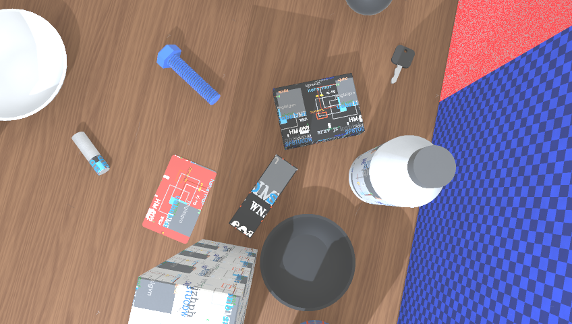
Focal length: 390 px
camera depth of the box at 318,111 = 41.8cm
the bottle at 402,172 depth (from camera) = 29.7cm
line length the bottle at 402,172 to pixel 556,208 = 54.4cm
